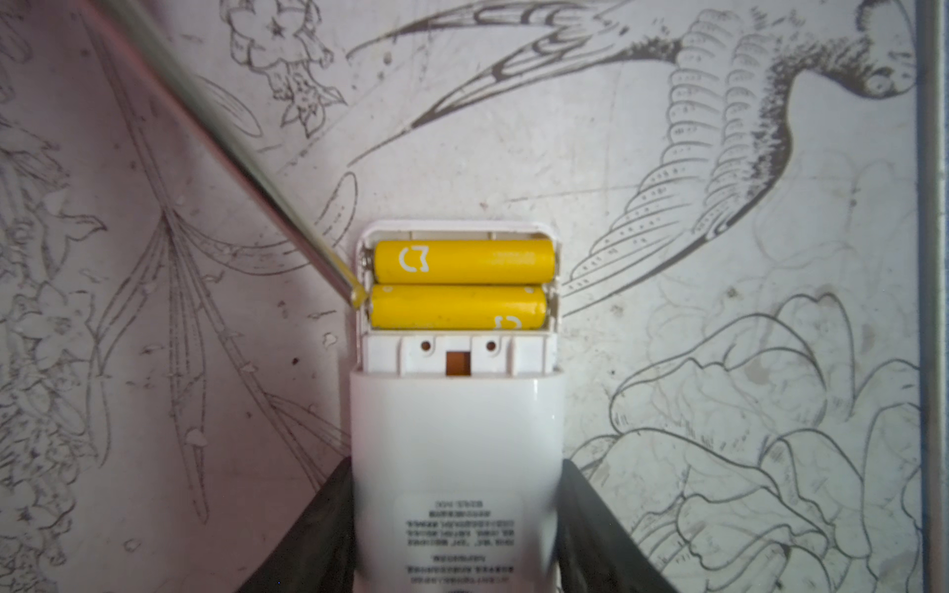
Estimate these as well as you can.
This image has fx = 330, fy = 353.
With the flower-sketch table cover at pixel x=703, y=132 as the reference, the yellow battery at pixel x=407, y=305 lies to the left in the picture.
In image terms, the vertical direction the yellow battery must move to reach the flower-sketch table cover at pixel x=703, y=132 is up.
